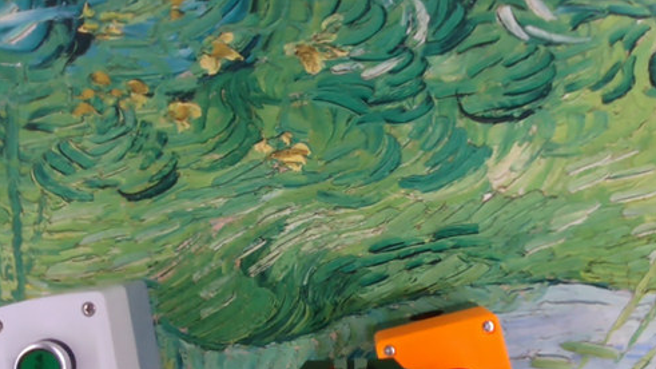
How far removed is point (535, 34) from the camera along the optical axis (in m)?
0.412

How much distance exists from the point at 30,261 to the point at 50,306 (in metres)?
0.090

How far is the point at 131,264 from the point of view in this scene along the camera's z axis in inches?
16.27

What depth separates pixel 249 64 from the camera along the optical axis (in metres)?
0.418

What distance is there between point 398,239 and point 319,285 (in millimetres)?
62

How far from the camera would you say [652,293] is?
0.397 metres

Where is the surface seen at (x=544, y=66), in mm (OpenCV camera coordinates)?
(147, -80, 410)

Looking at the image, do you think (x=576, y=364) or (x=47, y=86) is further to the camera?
(x=47, y=86)

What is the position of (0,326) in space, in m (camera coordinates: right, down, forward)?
(-0.181, 0.079, 0.341)

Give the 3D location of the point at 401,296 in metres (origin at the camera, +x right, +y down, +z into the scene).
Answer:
(0.050, 0.076, 0.405)

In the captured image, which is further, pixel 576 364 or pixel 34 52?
pixel 34 52

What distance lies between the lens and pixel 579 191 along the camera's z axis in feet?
1.325

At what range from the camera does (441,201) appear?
1.338ft

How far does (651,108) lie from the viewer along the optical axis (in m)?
0.405

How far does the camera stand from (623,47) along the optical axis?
40.9 centimetres

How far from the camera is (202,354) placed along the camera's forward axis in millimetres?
408

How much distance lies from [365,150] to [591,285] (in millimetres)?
178

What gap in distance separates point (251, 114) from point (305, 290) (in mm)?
125

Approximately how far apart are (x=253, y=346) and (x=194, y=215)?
3.83 inches

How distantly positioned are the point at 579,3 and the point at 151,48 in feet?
0.958
